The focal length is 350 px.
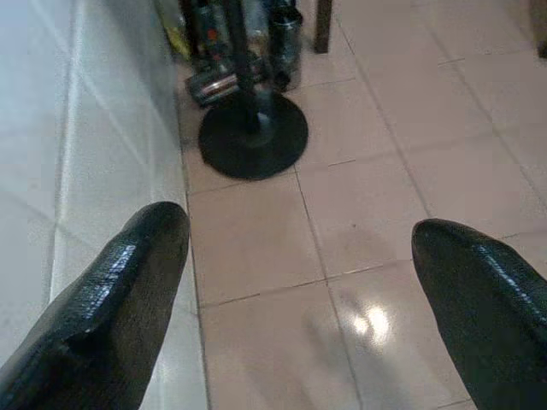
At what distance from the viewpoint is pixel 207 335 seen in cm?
71.4

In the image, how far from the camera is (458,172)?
850 mm

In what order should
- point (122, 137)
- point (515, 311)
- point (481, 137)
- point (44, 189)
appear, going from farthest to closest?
point (481, 137) → point (122, 137) → point (44, 189) → point (515, 311)

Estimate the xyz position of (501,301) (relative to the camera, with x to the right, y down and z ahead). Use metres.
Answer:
(0.041, 0.018, 0.064)

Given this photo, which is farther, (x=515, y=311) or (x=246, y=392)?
(x=246, y=392)

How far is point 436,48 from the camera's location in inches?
40.16

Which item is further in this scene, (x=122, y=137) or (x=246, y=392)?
(x=246, y=392)

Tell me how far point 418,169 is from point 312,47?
49.4cm

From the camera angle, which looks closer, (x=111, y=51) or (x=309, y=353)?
(x=111, y=51)

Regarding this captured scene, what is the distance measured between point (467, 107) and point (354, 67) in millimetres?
325

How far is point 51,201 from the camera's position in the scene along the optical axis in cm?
28.2

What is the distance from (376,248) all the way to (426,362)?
0.247 meters

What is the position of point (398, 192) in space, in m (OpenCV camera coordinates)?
(0.293, -0.029, 0.836)

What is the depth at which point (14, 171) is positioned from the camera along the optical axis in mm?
246

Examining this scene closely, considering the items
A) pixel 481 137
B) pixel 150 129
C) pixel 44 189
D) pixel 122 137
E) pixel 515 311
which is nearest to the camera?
pixel 515 311

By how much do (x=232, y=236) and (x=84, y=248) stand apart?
0.501m

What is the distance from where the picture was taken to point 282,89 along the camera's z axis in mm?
957

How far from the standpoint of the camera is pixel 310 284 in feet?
2.490

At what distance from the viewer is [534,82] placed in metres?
0.951

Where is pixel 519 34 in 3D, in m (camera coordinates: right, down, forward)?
(0.720, -0.506, 1.032)

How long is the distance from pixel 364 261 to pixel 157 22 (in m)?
0.789

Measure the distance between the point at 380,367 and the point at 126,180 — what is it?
1.897 ft

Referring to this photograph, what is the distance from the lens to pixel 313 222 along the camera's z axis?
0.815 metres
